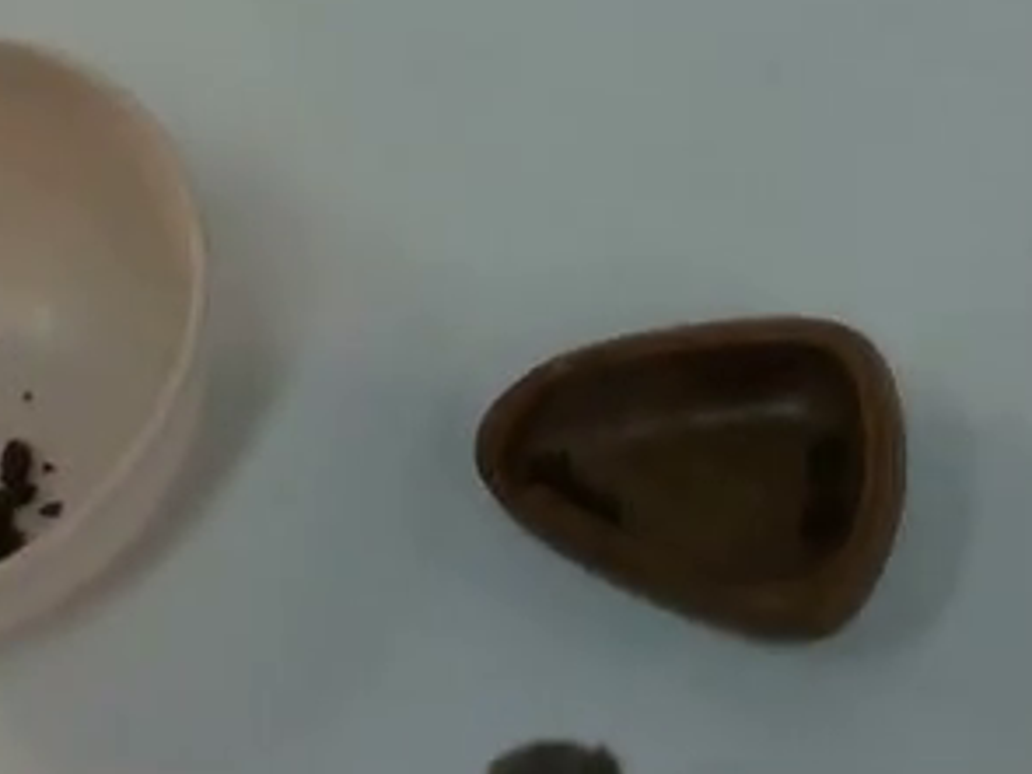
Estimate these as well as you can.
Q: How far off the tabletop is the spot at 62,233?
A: 2.1cm
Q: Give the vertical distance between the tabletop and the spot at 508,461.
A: 1.7cm
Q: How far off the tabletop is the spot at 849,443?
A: 1.8cm
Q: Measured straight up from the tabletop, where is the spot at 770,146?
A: 0.0cm
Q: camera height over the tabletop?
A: 44.4cm
